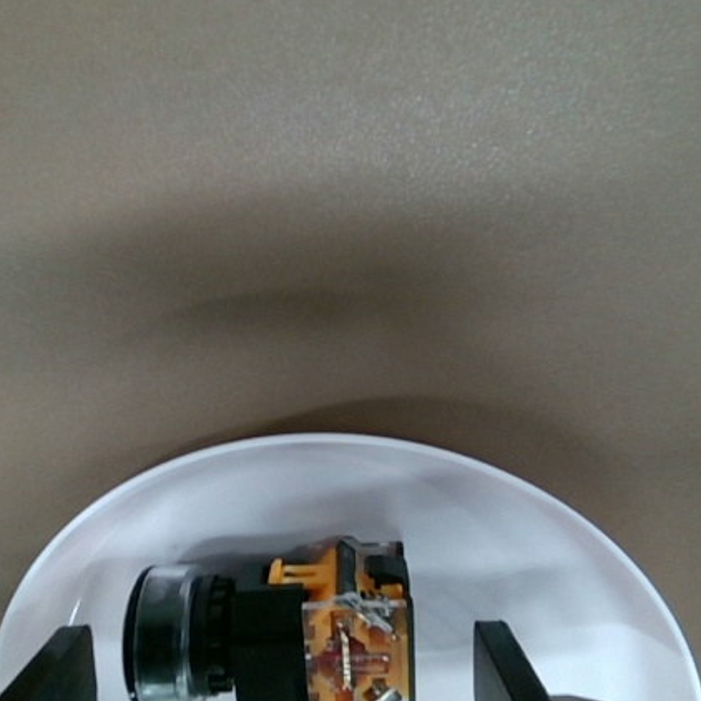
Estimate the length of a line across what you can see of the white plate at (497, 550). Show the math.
Actual size ~ 16.4 cm
Edge pixels: (7, 614), (670, 614)
Size in the image = 670 - 7 = 663 px
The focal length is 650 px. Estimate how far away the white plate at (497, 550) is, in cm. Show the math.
Depth = focal length * actual size / size in the image = 650 * 16.4 / 663 = 16.1 cm
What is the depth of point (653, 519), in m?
0.164
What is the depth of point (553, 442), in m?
0.160
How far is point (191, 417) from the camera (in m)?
0.165
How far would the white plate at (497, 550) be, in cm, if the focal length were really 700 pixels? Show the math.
Depth = focal length * actual size / size in the image = 700 * 16.4 / 663 = 17.3 cm
